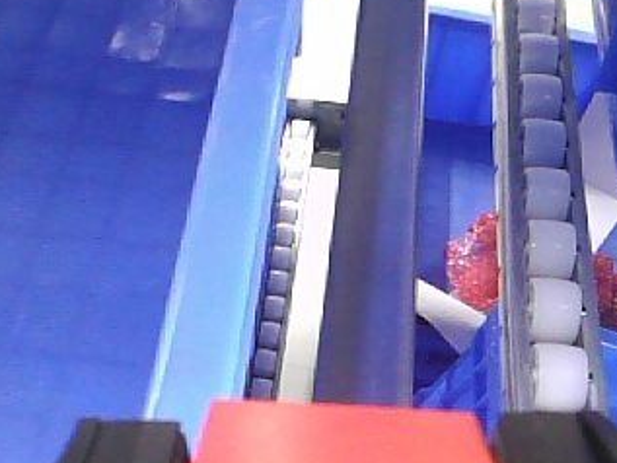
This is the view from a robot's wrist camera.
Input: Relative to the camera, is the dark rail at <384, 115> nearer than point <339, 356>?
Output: nope
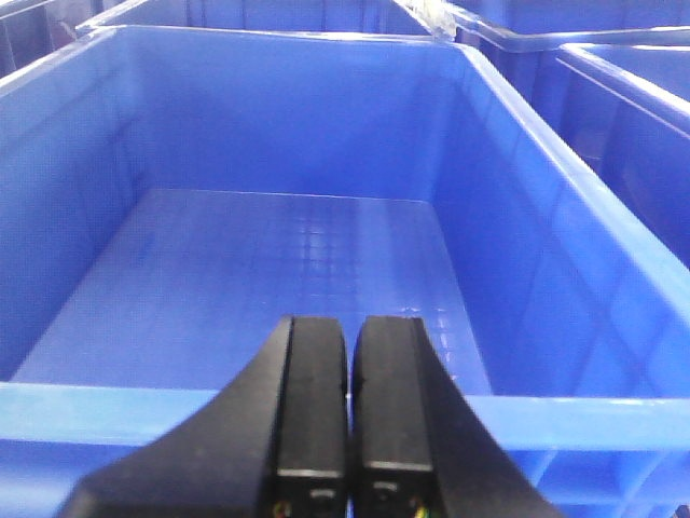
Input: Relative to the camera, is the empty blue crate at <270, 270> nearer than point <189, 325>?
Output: nope
